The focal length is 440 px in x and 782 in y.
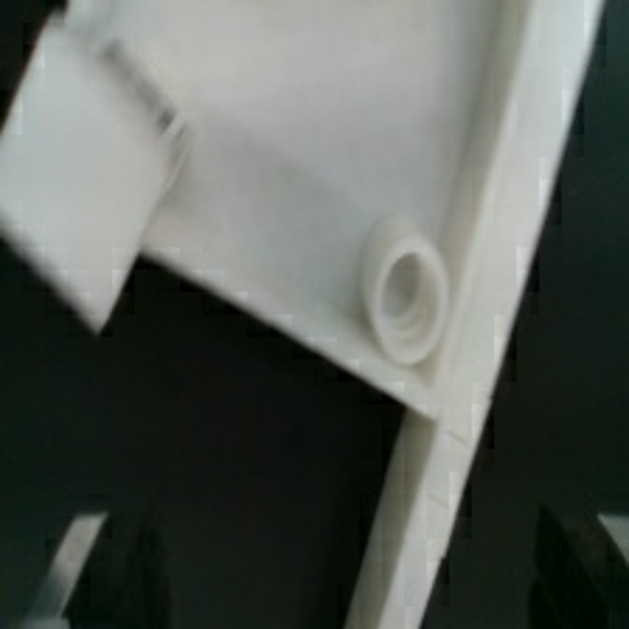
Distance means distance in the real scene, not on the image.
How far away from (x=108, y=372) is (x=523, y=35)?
19.6 cm

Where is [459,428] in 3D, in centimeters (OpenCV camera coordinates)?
(6.4, 3.1, 20.4)

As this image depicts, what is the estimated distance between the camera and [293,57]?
19.0cm

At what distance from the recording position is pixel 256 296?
0.187 m

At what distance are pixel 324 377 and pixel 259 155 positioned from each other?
0.229 ft

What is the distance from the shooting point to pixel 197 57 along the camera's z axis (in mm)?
184

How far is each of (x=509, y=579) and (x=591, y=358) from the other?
8.6 cm

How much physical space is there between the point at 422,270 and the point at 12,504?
200mm

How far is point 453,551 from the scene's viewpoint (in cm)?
25.5

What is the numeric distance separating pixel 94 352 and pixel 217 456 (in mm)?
63

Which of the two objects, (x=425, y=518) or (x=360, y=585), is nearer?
(x=425, y=518)

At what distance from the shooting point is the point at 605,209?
0.752ft

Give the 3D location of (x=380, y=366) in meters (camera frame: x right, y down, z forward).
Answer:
(0.027, 0.014, 0.196)

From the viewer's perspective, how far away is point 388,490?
235 millimetres

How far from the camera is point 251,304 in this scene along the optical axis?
7.25 inches

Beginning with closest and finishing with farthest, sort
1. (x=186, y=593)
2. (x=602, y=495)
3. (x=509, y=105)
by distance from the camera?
(x=509, y=105)
(x=186, y=593)
(x=602, y=495)

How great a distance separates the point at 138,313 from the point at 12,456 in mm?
71

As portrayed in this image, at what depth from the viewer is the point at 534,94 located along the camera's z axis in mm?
180

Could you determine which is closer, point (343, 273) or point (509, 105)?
point (509, 105)

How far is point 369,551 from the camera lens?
0.798 feet

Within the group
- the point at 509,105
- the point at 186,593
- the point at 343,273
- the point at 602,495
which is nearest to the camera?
the point at 509,105

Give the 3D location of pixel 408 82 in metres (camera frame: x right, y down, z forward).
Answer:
(0.040, -0.057, 0.198)
